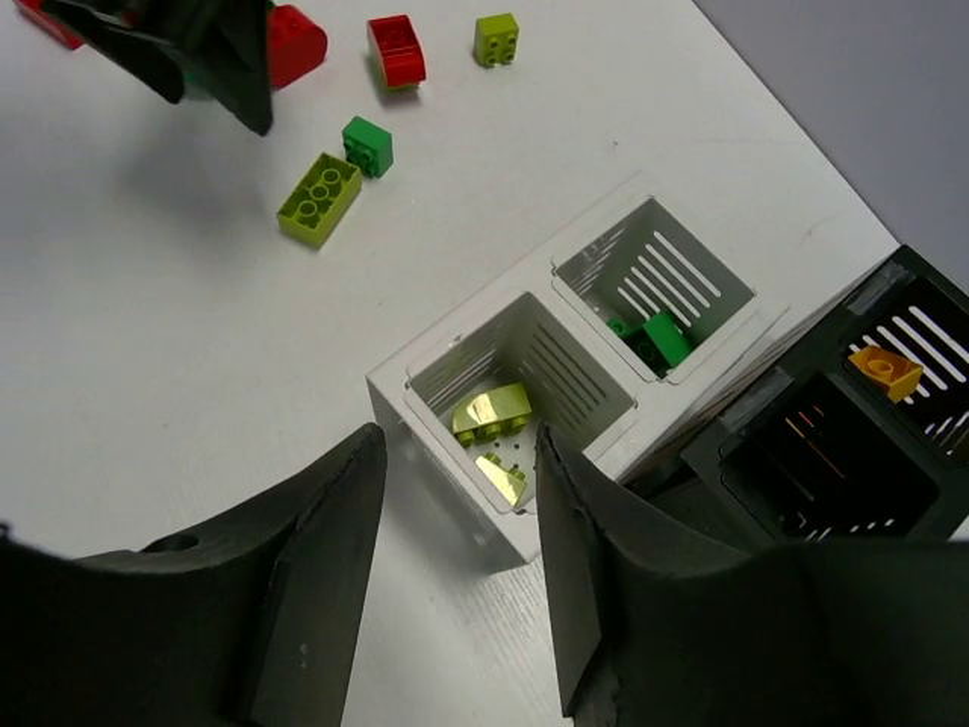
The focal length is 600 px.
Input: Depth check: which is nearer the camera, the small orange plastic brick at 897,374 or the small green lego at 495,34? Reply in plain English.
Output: The small orange plastic brick.
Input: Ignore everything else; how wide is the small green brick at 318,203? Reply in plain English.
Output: About 3.7 cm.
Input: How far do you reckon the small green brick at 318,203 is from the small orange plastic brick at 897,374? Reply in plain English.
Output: I get 39.5 cm.
